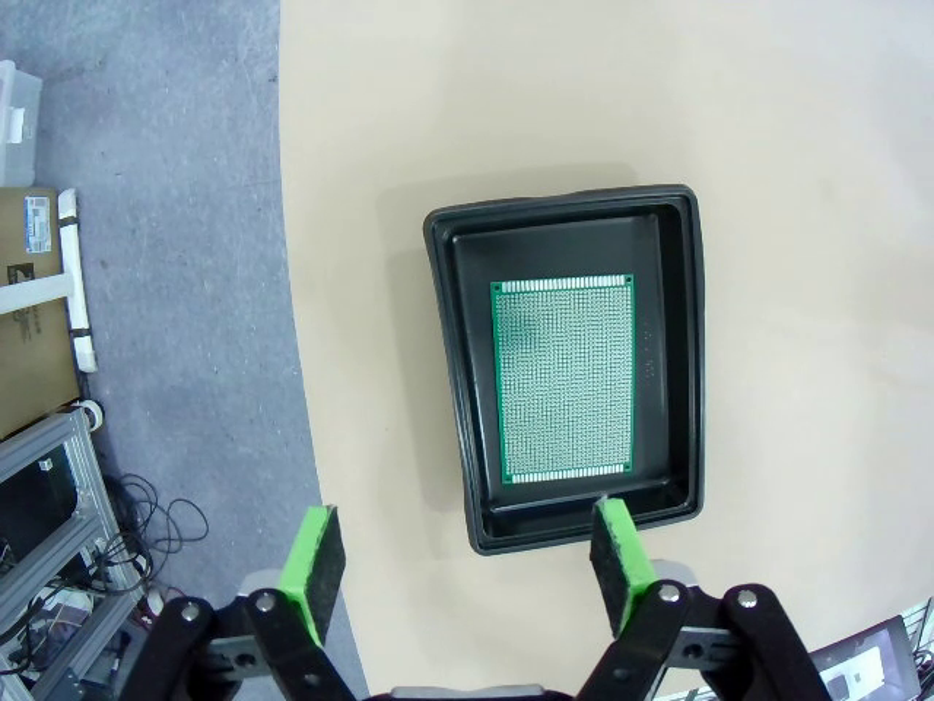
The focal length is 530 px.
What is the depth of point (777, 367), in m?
0.295
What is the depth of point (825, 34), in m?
0.240
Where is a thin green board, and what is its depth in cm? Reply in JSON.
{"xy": [562, 329], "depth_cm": 28.4}
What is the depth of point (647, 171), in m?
0.266
